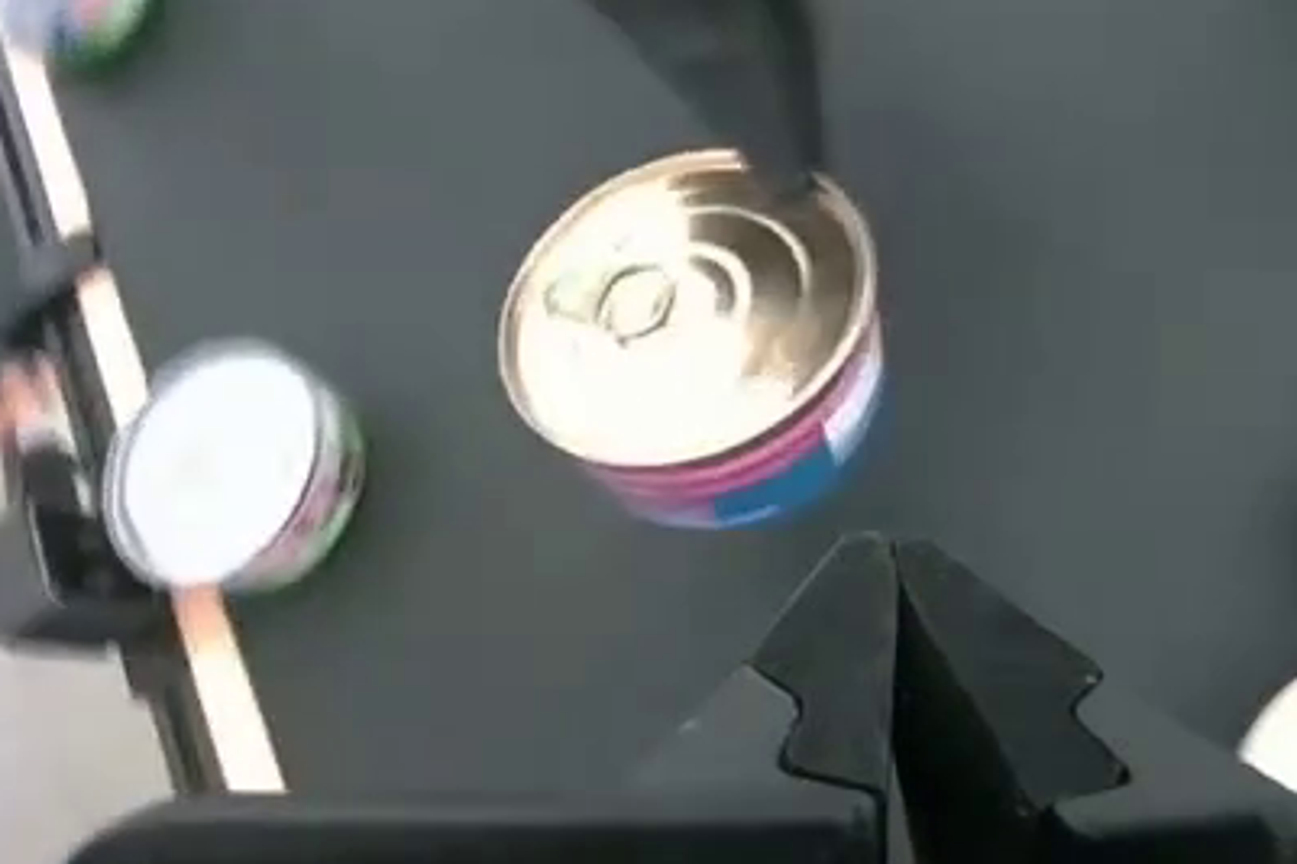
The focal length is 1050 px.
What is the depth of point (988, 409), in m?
0.338
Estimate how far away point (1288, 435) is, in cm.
31.4
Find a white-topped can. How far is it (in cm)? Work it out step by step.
Pixel: (234, 454)
Opposite edges: (108, 465), (360, 465)
Span in pixels = 360 − 108 = 252 px
Real span ≈ 9.1 cm
Distance = focal length × real span ÷ span in pixels = 1050 × 9.1 ÷ 252 = 37.9 cm
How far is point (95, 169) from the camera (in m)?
0.473
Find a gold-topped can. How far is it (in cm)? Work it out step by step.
Pixel: (687, 325)
Opposite edges: (499, 338), (878, 338)
Span in pixels = 878 − 499 = 379 px
Real span ≈ 8.2 cm
Distance = focal length × real span ÷ span in pixels = 1050 × 8.2 ÷ 379 = 22.7 cm
